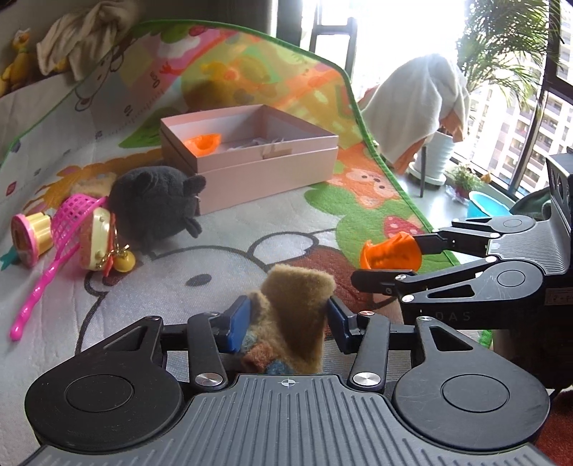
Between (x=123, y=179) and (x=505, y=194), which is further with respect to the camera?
(x=505, y=194)

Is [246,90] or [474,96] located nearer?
[246,90]

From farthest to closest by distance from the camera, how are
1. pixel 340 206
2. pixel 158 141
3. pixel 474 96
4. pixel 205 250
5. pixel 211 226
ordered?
1. pixel 474 96
2. pixel 158 141
3. pixel 340 206
4. pixel 211 226
5. pixel 205 250

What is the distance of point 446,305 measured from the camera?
0.12 meters

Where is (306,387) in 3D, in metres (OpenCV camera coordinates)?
(0.005, 0.037, 0.058)

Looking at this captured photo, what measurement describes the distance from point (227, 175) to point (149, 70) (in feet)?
1.54

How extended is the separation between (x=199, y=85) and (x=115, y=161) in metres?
0.23

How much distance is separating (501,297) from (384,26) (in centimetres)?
293.3

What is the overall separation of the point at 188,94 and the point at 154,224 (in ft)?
1.33

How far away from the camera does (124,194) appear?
19.5 cm

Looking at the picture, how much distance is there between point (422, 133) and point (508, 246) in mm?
1112

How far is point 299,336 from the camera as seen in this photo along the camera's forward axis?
0.13 meters

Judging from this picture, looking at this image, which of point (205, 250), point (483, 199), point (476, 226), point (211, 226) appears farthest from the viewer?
point (483, 199)

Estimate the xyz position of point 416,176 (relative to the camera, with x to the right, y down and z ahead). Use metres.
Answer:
(0.884, -0.408, 1.636)

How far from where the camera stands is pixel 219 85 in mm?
470

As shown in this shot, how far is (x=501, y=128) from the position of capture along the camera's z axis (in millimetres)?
1438

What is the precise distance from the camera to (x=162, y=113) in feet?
1.65

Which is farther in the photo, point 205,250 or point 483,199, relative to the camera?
point 483,199

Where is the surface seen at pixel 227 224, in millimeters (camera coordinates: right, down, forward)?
(-62, -12, 274)

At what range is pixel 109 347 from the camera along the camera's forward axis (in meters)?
0.07

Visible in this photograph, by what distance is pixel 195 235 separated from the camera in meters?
0.23

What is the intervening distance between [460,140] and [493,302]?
1384 mm

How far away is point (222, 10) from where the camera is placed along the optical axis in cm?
77.5
